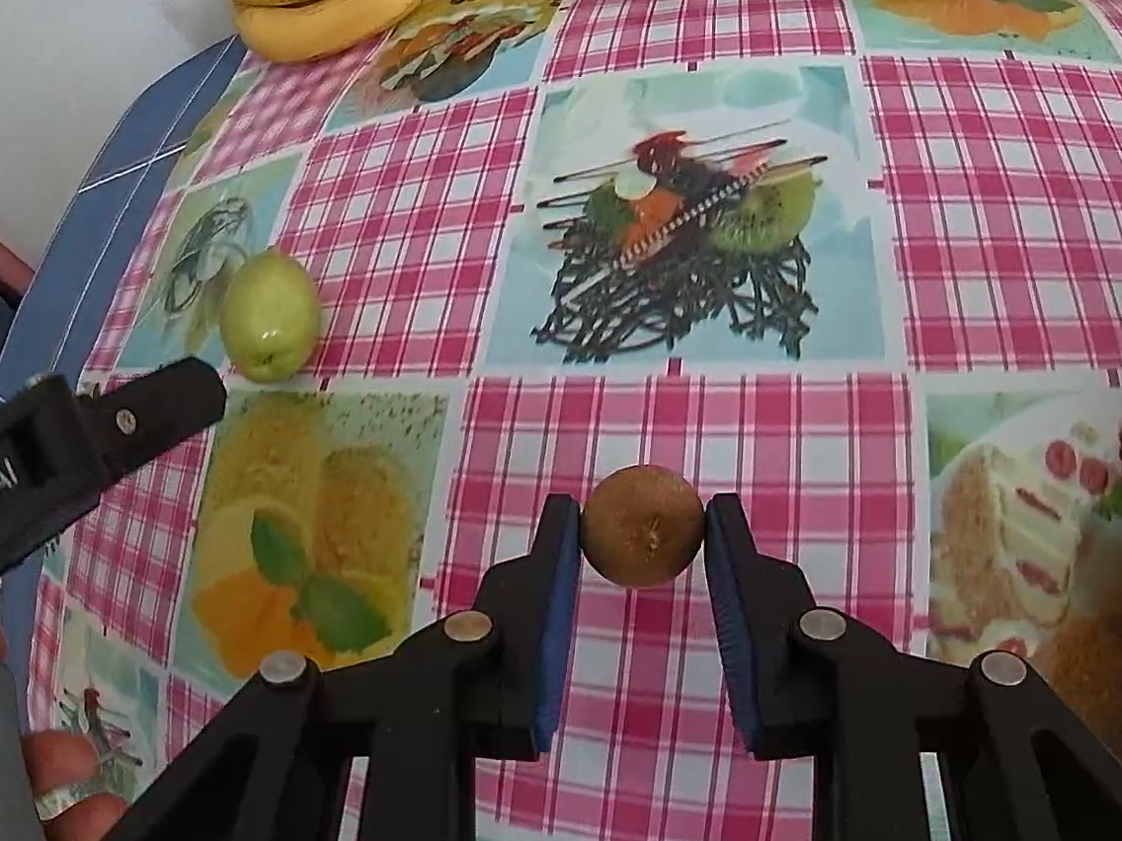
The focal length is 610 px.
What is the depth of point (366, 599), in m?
0.16
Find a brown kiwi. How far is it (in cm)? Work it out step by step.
Pixel: (644, 538)
Edges: (641, 465), (641, 588)
Apparent size = 588 − 465 = 123 px
Real size ≈ 2.5 cm
Distance from the camera = focal length × real size / apparent size = 610 × 2.5 / 123 = 12.4 cm
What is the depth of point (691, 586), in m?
0.14
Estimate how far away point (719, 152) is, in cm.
19.1
